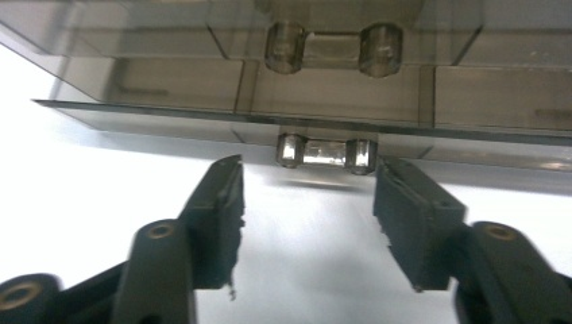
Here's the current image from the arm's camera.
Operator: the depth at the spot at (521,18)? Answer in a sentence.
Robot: In this image, the depth of the spot at (521,18) is roughly 6.7cm.
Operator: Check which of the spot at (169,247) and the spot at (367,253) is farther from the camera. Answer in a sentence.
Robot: Between the spot at (367,253) and the spot at (169,247), the one that lies farther from the camera is the spot at (367,253).
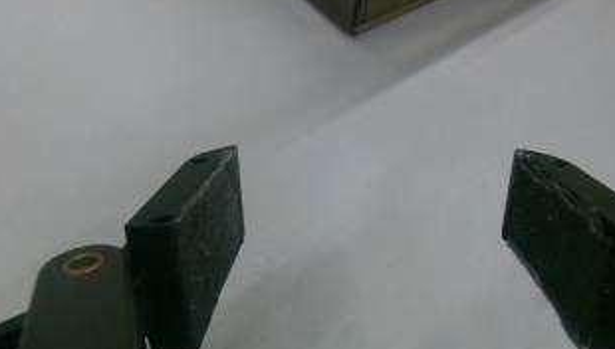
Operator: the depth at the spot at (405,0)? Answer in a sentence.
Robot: In this image, the depth of the spot at (405,0) is roughly 20.9cm.
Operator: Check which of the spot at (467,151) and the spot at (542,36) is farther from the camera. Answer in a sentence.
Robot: Between the spot at (542,36) and the spot at (467,151), the one that lies farther from the camera is the spot at (542,36).
